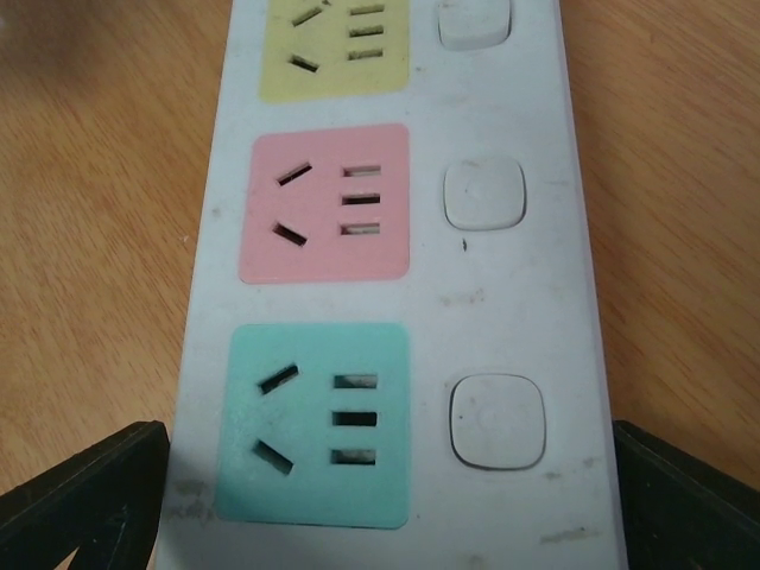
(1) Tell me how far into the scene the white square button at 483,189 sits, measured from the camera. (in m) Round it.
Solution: It's roughly 0.09 m from the lens.
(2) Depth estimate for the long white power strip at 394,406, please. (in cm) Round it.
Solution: Its depth is about 8 cm.
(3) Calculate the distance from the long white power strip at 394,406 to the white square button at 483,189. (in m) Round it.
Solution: Best guess: 0.04 m.
